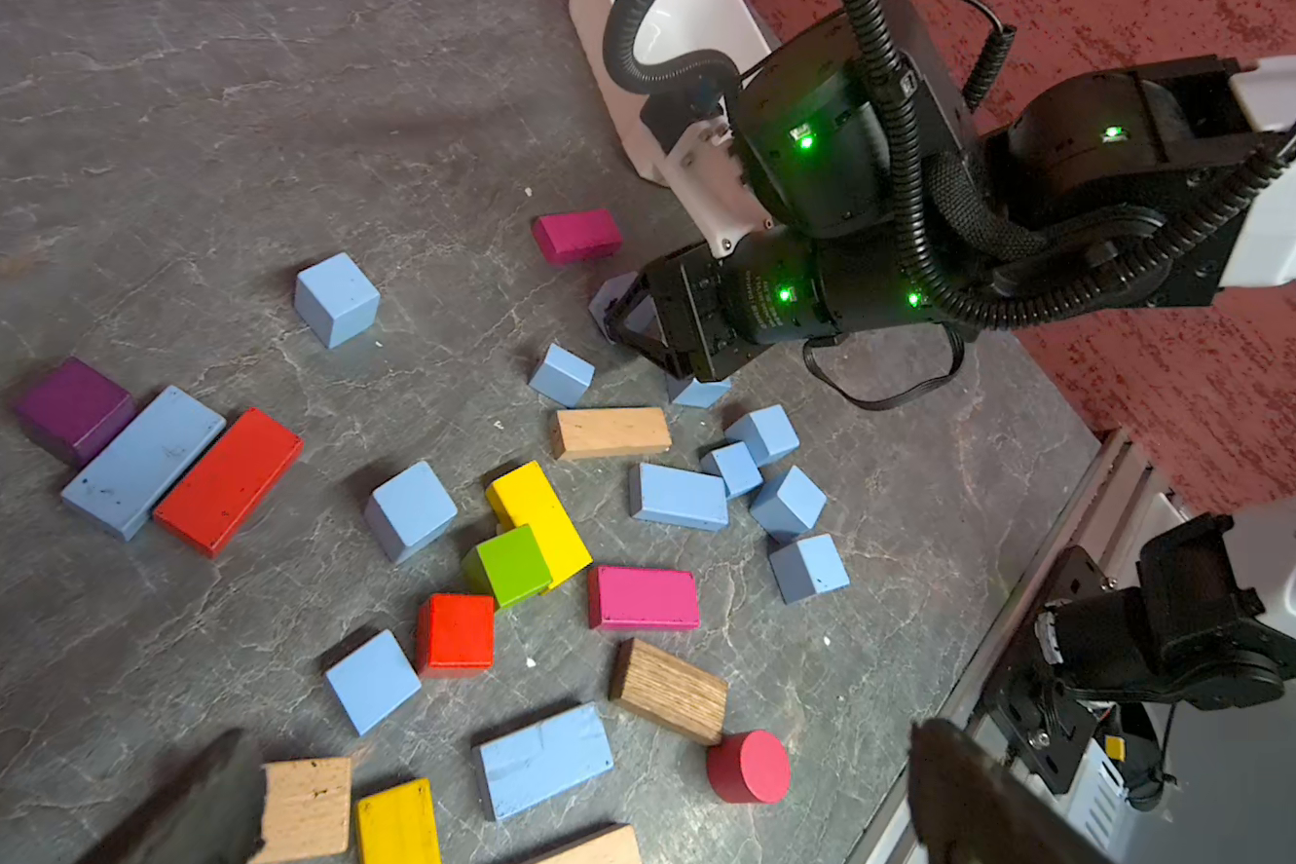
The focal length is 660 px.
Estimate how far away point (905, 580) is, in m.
0.462
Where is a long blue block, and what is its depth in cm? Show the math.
Location: (558, 752)
Edge pixels: (485, 785), (605, 736)
Span in pixels = √((605 − 485)² + (785 − 736)²) = 130 px
Real span ≈ 5.9 cm
Depth = focal length × real span ÷ span in pixels = 660 × 5.9 ÷ 130 = 30.0 cm
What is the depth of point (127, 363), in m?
0.312
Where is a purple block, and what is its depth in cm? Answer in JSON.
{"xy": [78, 407], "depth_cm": 26.9}
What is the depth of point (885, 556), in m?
0.465
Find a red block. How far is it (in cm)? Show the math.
Location: (240, 469)
Edge pixels: (201, 457), (257, 503)
Span in pixels = √((257 − 201)² + (503 − 457)²) = 72 px
Real span ≈ 3.2 cm
Depth = focal length × real span ÷ span in pixels = 660 × 3.2 ÷ 72 = 29.3 cm
